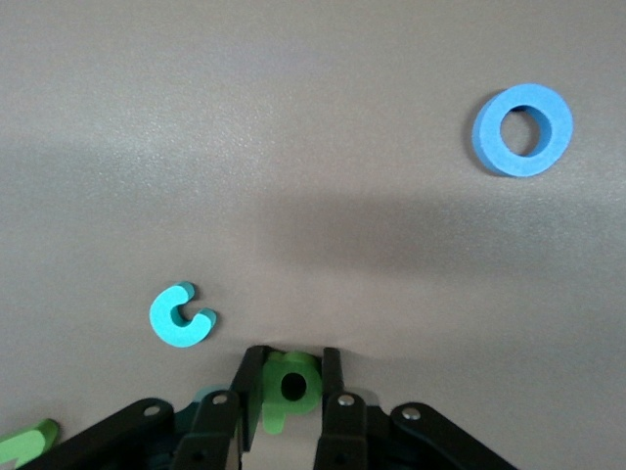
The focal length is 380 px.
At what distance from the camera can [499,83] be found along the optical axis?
0.141 m

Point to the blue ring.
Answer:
(523, 130)

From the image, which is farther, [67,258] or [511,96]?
[67,258]

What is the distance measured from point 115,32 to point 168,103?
0.033 meters

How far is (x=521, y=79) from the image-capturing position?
14.0cm

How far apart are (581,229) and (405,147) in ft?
0.250

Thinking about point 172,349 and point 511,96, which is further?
point 172,349

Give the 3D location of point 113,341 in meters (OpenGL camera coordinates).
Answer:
(-0.086, -0.043, -0.160)

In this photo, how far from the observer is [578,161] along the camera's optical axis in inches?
5.64

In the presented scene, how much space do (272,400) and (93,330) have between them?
0.082m

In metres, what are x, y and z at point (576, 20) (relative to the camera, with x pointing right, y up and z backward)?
(0.095, 0.080, -0.137)

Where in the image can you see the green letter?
(290, 387)

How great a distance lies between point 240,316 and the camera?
0.157 metres

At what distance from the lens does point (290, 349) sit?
0.517ft

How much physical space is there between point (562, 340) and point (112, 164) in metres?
0.195

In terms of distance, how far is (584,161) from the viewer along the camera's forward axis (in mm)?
143

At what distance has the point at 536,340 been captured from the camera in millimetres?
153

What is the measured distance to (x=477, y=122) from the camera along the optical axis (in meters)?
0.139
